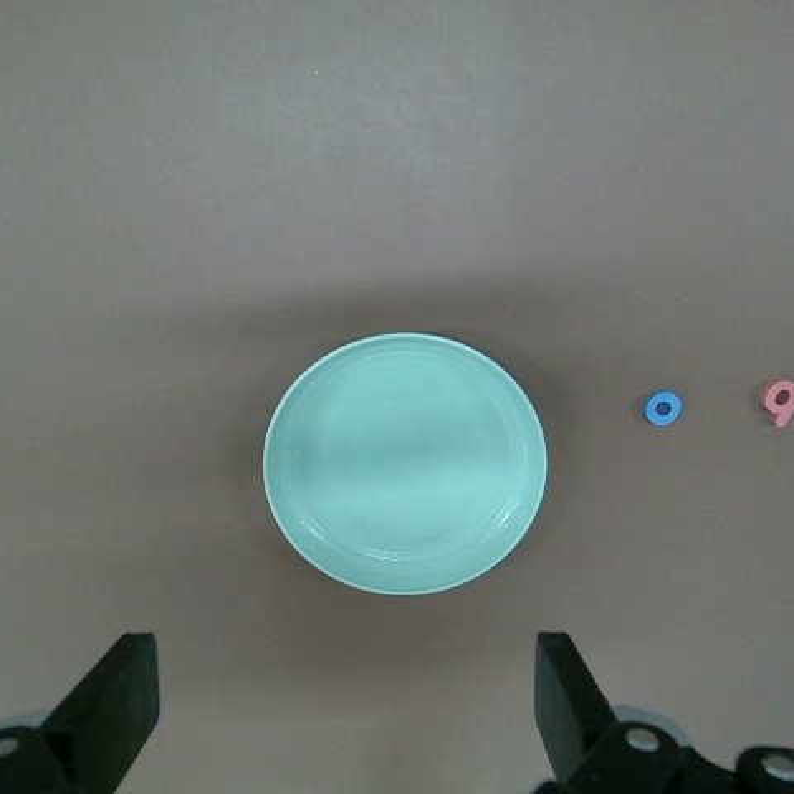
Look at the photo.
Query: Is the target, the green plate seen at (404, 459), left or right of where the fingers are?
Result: Right.
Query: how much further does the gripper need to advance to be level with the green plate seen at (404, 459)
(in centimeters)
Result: 30.4 cm.
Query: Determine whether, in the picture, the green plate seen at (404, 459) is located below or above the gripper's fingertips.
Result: Above.
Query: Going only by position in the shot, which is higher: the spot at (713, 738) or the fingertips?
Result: The fingertips.
